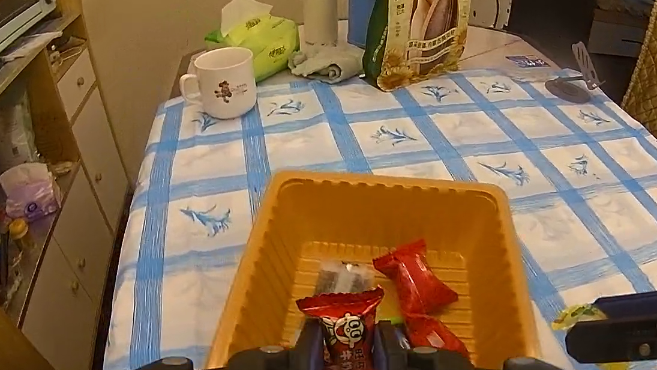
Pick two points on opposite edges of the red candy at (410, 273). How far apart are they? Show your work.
Actual size: about 6.2 cm
Edge pixels: (396, 249), (434, 311)
Apparent size = sqrt((434 - 396)^2 + (311 - 249)^2) = 73 px
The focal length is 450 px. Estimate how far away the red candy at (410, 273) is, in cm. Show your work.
Distance from the camera = focal length * actual size / apparent size = 450 * 6.2 / 73 = 38.2 cm
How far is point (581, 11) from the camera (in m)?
1.05
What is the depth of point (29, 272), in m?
0.76
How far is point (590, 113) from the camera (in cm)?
65.6
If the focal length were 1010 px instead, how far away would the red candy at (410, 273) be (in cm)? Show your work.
Distance from the camera = focal length * actual size / apparent size = 1010 * 6.2 / 73 = 85.8 cm
